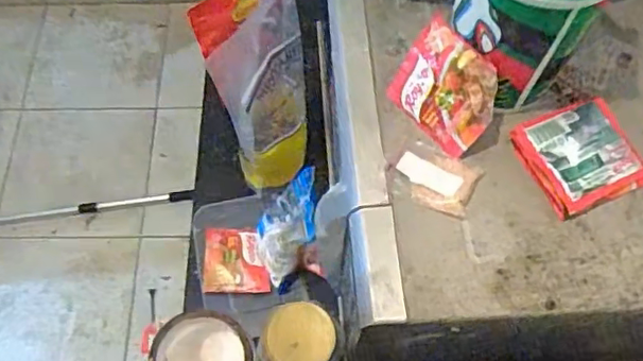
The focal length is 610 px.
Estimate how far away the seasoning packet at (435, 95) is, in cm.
46.5
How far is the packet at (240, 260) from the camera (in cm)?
72.1
